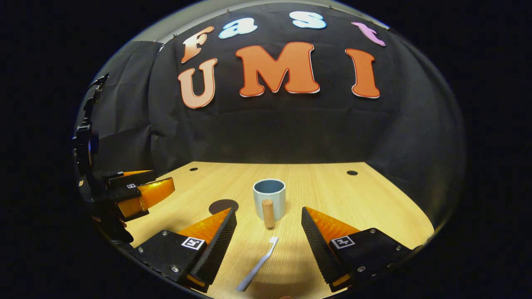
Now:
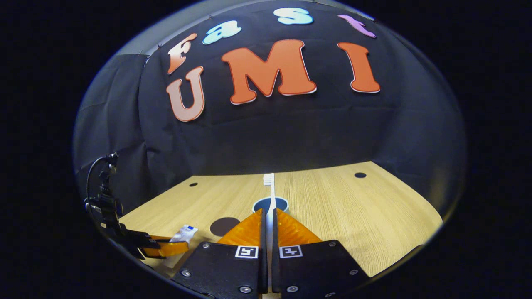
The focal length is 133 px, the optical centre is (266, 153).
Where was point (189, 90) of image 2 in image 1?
[201, 80]
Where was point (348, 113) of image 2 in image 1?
[347, 115]
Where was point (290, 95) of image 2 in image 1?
[295, 93]
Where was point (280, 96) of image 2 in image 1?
[286, 93]
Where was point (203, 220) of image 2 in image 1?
[203, 200]
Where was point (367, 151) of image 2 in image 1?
[361, 152]
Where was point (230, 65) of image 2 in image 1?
[242, 60]
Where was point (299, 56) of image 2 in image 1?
[308, 58]
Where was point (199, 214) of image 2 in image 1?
[199, 195]
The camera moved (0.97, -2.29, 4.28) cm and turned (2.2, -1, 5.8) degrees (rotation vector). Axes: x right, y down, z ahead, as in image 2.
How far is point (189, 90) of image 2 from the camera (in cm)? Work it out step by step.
In image 1: (201, 80)
Lens distortion: too large to triangulate
Depth by eye ≈ 51.2 cm
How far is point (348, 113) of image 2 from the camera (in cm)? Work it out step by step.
In image 1: (347, 115)
Lens distortion: too large to triangulate
Depth by eye ≈ 43.8 cm
